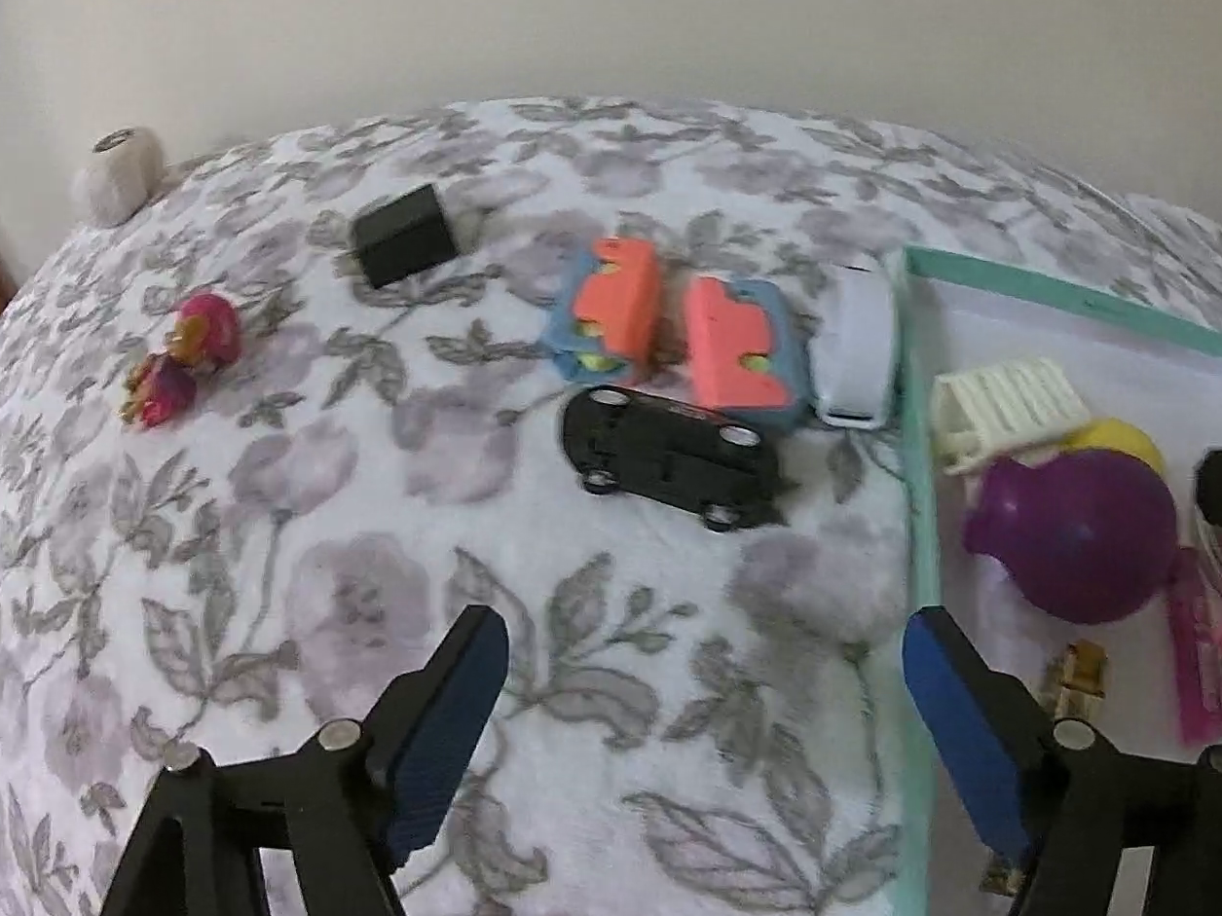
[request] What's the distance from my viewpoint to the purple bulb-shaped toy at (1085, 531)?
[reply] Approximately 145 millimetres
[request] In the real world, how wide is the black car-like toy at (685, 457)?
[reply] Approximately 34 millimetres
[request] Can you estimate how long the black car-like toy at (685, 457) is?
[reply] Approximately 74 millimetres
